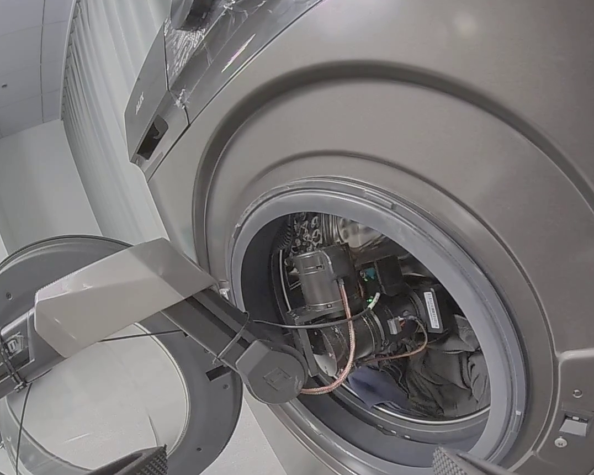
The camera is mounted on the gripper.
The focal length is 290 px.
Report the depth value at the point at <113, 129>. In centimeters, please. 182.4 cm
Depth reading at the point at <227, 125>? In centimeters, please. 23.5 cm
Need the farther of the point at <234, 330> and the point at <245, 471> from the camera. the point at <245, 471>
